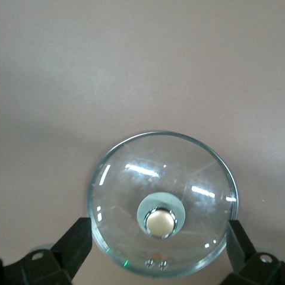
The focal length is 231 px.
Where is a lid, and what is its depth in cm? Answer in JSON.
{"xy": [160, 172], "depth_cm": 36.1}
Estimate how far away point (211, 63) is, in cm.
34.6
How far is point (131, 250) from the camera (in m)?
0.374
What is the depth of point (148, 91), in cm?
35.0
